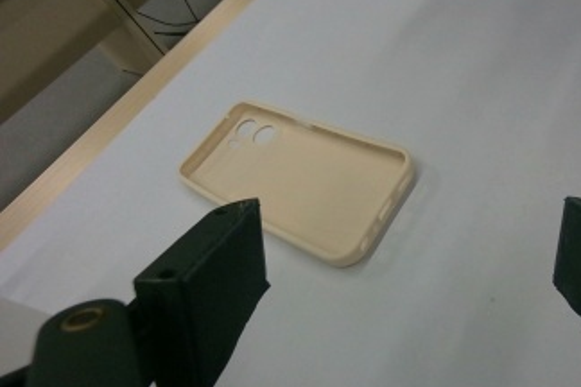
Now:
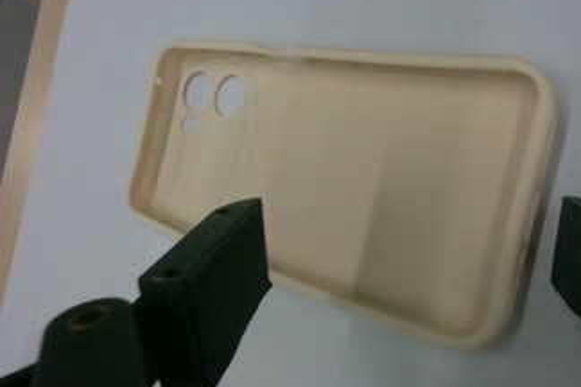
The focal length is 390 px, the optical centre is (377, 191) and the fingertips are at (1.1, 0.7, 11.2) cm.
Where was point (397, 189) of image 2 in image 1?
[333, 195]
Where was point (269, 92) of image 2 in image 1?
[286, 139]
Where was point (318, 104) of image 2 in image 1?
[309, 149]
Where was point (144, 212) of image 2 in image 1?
[186, 177]
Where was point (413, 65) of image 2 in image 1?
[361, 140]
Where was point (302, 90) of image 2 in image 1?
[304, 141]
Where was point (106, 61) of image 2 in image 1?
[195, 100]
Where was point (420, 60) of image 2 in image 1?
[365, 139]
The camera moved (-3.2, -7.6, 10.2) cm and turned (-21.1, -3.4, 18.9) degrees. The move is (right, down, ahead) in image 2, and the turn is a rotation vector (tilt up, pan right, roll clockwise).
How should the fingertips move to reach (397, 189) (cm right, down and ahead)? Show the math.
In image 1: (333, 195)
Lens distortion: small
Corrected for the turn = (333, 195) rotated by (21.1, 3.4, -18.9) degrees = (333, 60)
Shift in y = 60 - 189 = -129 px
Pixels from centre = 60 - 191 = -131 px
Depth = (focal length * move down - pixels from centre * move ahead) / shift = (390 * (-7.6) - (-131) * 10.2) / (-129) = (-2964 - (-1336.2)) / (-129) = -1627.8 / (-129) = 12.6 cm
Right of the camera = (x - centre x) * depth / focal length = (397 - 377) * 12.6 / 390 = 0.6 cm
Down from the camera = (y - centre y) * depth / focal length = (189 - 191) * 12.6 / 390 = -0.1 cm
From the fingertips = (right, down, depth) - fingertips = (0.6, -0.1, 12.6) - (1.1, 0.7, 11.2) = (-0.5, -0.8, 1.4) cm
If I closed now, would that point be between the fingertips? no
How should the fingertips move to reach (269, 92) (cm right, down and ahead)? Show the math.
In image 1: (286, 139)
Lens distortion: small
Corrected for the turn = (286, 139) rotated by (21.1, 3.4, -18.9) degrees = (263, 16)
Shift in y = 16 - 92 = -76 px
Pixels from centre = 16 - 191 = -175 px
Depth = (focal length * move down - pixels from centre * move ahead) / shift = (390 * (-7.6) - (-175) * 10.2) / (-76) = (-2964 - (-1785)) / (-76) = -1179 / (-76) = 15.5 cm
Right of the camera = (x - centre x) * depth / focal length = (269 - 377) * 15.5 / 390 = -4.3 cm
Down from the camera = (y - centre y) * depth / focal length = (92 - 191) * 15.5 / 390 = -3.9 cm
From the fingertips = (right, down, depth) - fingertips = (-4.3, -3.9, 15.5) - (1.1, 0.7, 11.2) = (-5.4, -4.6, 4.3) cm
If I closed now, would that point be between the fingertips? no
